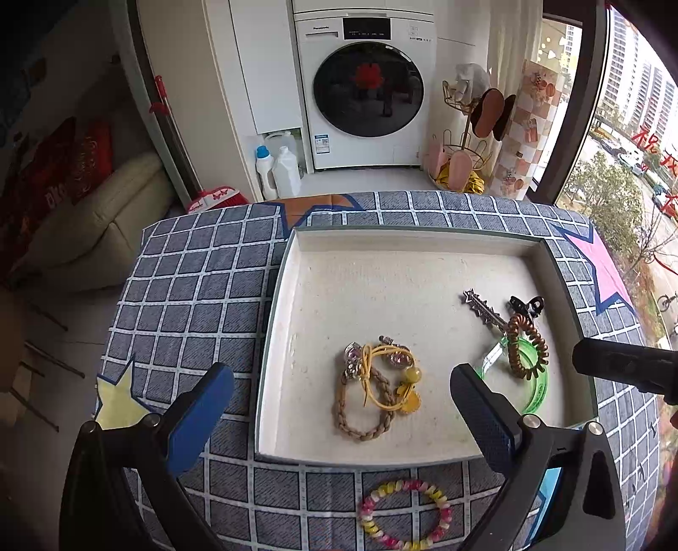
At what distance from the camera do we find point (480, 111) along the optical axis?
763 mm

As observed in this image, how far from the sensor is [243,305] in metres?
0.252

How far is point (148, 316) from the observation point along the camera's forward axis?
25.0 centimetres

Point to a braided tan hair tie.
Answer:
[360, 407]

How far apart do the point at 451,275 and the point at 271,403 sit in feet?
0.681

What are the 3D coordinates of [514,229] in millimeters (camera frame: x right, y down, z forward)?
(233, -82, 290)

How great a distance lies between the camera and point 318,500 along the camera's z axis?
0.152 metres

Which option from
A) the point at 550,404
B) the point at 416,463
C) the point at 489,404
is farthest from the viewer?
the point at 550,404

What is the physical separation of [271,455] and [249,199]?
115.0 centimetres

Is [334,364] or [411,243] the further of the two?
[411,243]

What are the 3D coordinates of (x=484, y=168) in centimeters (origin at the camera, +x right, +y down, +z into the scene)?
(75.8, -64.9, 113.4)

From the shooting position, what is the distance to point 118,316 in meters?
0.248

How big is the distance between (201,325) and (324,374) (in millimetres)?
139

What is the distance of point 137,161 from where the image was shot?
733 millimetres

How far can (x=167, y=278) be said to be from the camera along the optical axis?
27.9 centimetres

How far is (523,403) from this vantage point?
6.83 inches

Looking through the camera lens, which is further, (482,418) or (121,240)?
(121,240)

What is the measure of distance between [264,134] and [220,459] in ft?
4.515

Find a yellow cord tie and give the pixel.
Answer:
[382, 382]

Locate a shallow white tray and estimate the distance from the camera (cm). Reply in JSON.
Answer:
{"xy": [293, 296], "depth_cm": 25.0}
